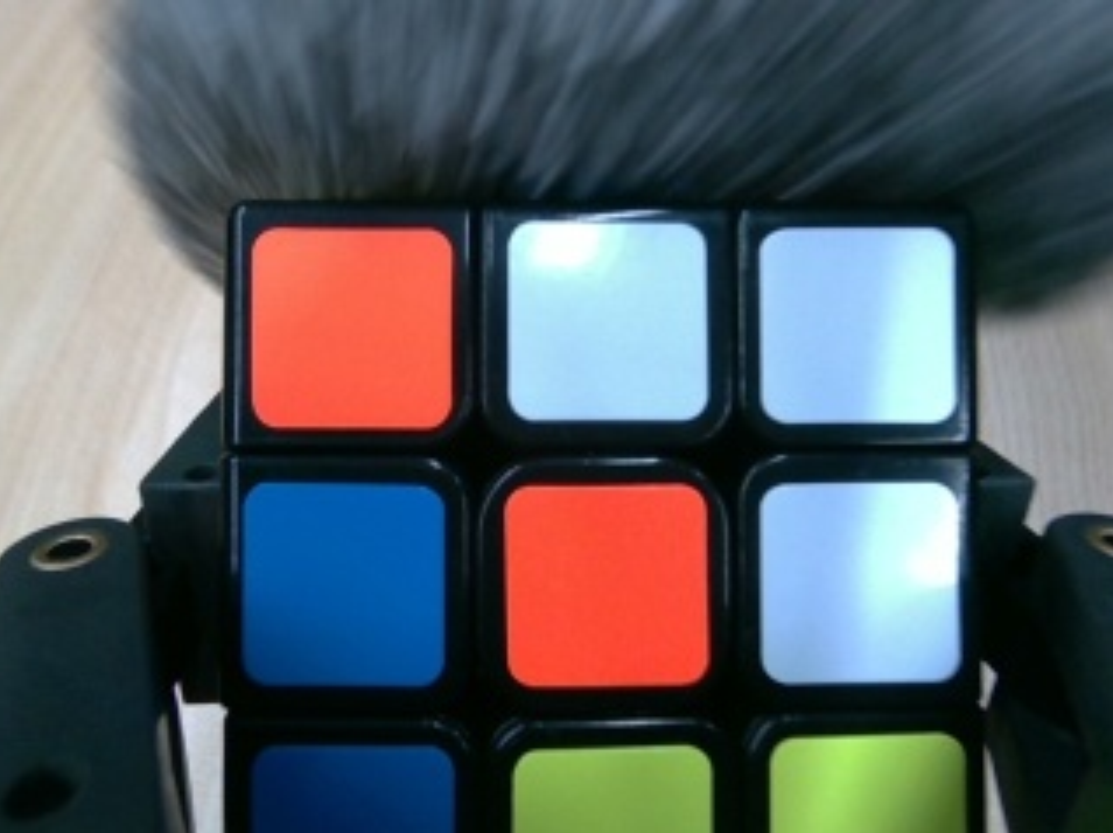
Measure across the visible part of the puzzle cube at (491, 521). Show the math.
Physical size ≈ 6.8 cm
Opposite edges: (229, 521), (967, 521)
Size in the image = 967 − 229 = 738 px
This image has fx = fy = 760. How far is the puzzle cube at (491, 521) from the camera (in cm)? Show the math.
Distance from the camera = focal length × physical size / size in the image = 760 × 6.8 / 738 = 7.0 cm
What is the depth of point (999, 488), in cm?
7.3
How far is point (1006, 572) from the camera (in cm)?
7.4
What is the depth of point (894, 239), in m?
0.069
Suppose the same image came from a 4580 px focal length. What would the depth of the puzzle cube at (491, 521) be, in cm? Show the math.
Distance from the camera = focal length × physical size / size in the image = 4580 × 6.8 / 738 = 42.2 cm
